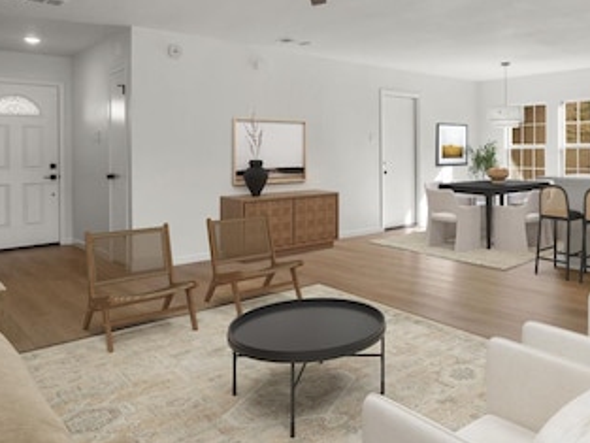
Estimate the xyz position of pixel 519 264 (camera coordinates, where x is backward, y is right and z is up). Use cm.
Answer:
(-548, 253, -48)

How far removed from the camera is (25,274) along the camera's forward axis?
6.19 m

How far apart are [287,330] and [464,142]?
7.50 meters

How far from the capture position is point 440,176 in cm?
900

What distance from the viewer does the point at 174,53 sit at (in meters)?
5.96

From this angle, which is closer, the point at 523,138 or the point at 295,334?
the point at 295,334

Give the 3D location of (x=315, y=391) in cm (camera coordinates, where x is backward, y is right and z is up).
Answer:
(-299, 15, -92)

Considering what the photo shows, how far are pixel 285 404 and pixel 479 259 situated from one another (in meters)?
3.71

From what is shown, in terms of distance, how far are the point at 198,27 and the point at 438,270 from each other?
12.3 ft

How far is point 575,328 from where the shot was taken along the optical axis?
11.8 feet

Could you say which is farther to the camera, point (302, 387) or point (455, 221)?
point (455, 221)

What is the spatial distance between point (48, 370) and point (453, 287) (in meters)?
3.23

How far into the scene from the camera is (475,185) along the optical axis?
6.56m

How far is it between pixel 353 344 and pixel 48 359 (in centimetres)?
215

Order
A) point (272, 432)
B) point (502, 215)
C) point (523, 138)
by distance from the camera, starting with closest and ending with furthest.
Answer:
1. point (272, 432)
2. point (502, 215)
3. point (523, 138)

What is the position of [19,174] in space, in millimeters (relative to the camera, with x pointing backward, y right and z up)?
(-7663, -3642, 713)

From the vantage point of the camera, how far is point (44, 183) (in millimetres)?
7858

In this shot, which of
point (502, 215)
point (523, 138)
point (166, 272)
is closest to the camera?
point (166, 272)

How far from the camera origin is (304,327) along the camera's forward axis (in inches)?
115

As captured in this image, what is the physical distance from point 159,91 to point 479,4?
3639mm

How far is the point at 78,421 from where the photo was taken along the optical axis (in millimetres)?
2892

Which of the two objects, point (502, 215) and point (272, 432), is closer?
point (272, 432)

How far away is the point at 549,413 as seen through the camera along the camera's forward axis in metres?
1.67
